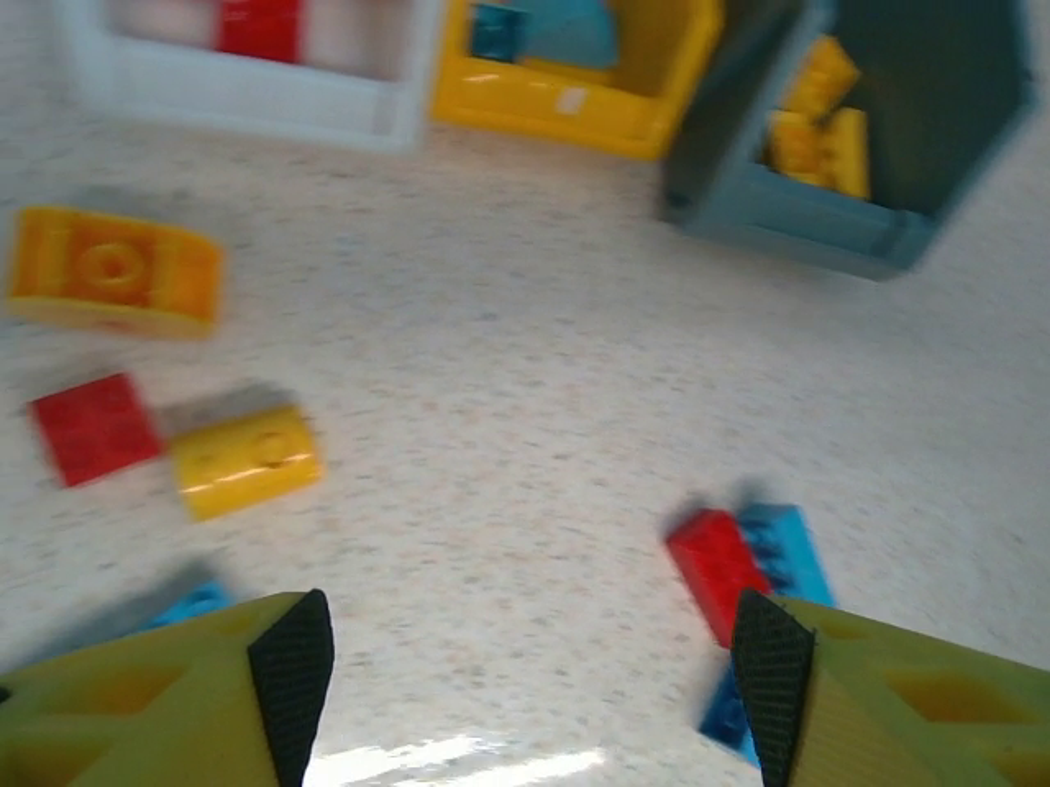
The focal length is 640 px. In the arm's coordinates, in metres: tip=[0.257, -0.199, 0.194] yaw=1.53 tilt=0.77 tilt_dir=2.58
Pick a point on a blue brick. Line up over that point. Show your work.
Blue brick: at (209, 597)
Spot straight below the gripper: (336, 550)
Error right in the picture ≈ -0.045 m
Error up in the picture ≈ -0.014 m
Picture right, in the arm's axes = (cos(yaw), sin(yaw)) = (cos(1.53), sin(1.53)) = (0.041, 0.999)
Picture up, in the arm's axes = (-sin(yaw), cos(yaw)) = (-0.999, 0.041)
Move = error right × picture right + error up × picture up = -0.045 × (0.041, 0.999) + (-0.014) × (-0.999, 0.041) = (0.012, -0.046) m
Goal = tip + move = (0.257, -0.199) + (0.012, -0.046) = (0.269, -0.245) m
Distance to move = √(0.012² + (-0.046)²) = 0.048 m
Lined up already (within 0.02 m)? 0.048 ≥ 0.02, so no
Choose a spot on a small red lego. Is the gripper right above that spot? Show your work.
Small red lego: at (95, 430)
Spot straight below the gripper: (336, 550)
Error right in the picture ≈ -0.085 m
Error up in the picture ≈ 0.043 m
Picture right, in the arm's axes = (cos(yaw), sin(yaw)) = (cos(1.53), sin(1.53)) = (0.041, 0.999)
Picture up, in the arm's axes = (-sin(yaw), cos(yaw)) = (-0.999, 0.041)
Move = error right × picture right + error up × picture up = -0.085 × (0.041, 0.999) + 0.043 × (-0.999, 0.041) = (-0.046, -0.083) m
Goal = tip + move = (0.257, -0.199) + (-0.046, -0.083) = (0.211, -0.282) m
Distance to move = √((-0.046)² + (-0.083)²) = 0.095 m
Lined up (within 0.02 m)? 0.095 ≥ 0.02, so no
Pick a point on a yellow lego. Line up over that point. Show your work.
Yellow lego: at (118, 274)
Spot straight below the gripper: (336, 550)
Error right in the picture ≈ -0.080 m
Error up in the picture ≈ 0.092 m
Picture right, in the arm's axes = (cos(yaw), sin(yaw)) = (cos(1.53), sin(1.53)) = (0.041, 0.999)
Picture up, in the arm's axes = (-sin(yaw), cos(yaw)) = (-0.999, 0.041)
Move = error right × picture right + error up × picture up = -0.080 × (0.041, 0.999) + 0.092 × (-0.999, 0.041) = (-0.095, -0.076) m
Goal = tip + move = (0.257, -0.199) + (-0.095, -0.076) = (0.162, -0.275) m
Distance to move = √((-0.095)² + (-0.076)²) = 0.122 m
Lined up already (within 0.02 m)? 0.122 ≥ 0.02, so no
